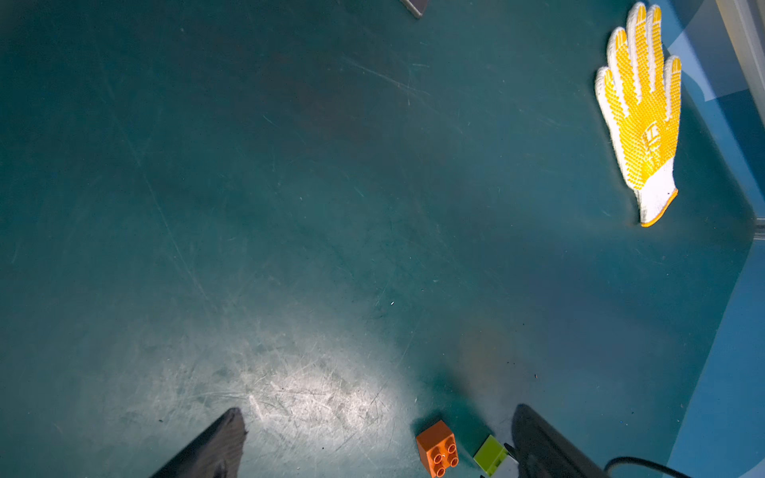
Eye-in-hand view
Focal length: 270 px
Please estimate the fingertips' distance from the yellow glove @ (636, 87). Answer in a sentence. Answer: Right now, the yellow glove @ (636, 87) is 401 millimeters from the gripper tips.
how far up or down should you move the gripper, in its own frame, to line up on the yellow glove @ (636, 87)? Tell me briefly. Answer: Move the gripper 107 millimeters up.
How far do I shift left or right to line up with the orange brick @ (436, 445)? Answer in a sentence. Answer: The TCP must translate sideways to align with the orange brick @ (436, 445), by 53 millimeters to the right.
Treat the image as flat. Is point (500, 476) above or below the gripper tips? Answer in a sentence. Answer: Point (500, 476) appears below the gripper tips in the image.
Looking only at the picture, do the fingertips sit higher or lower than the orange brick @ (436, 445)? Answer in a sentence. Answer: The fingertips are higher in the picture.
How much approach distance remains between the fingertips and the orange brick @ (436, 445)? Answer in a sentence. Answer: Only counting the approach direction, the orange brick @ (436, 445) is forward of the fingertip plane by 81 millimeters.
